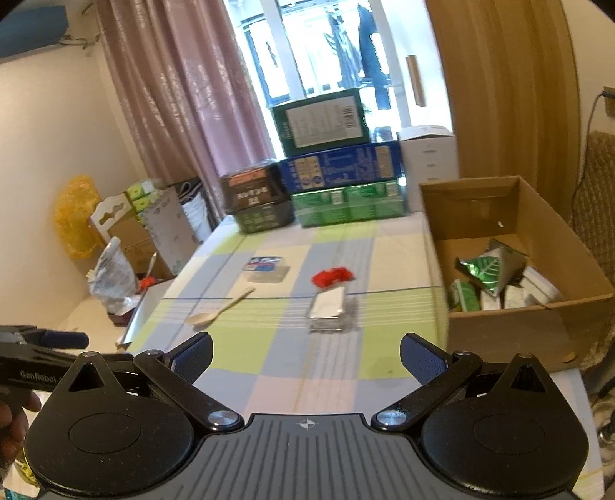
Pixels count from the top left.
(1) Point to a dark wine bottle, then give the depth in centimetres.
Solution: not visible
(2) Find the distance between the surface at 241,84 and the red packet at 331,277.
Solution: ~140.1 centimeters
